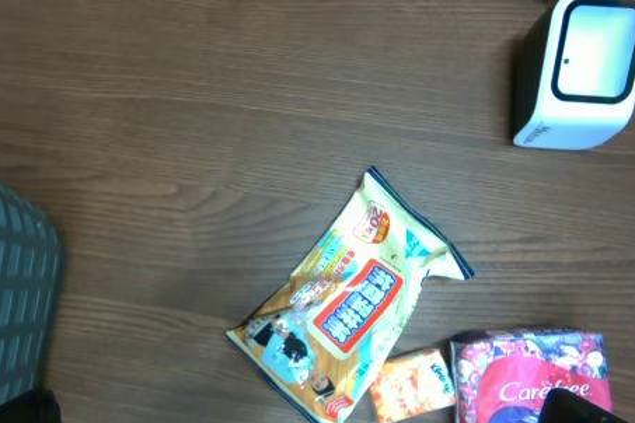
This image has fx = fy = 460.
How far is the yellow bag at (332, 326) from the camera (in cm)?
41.7
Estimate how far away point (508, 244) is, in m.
0.457
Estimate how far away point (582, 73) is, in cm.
39.7
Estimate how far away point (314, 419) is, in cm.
40.6
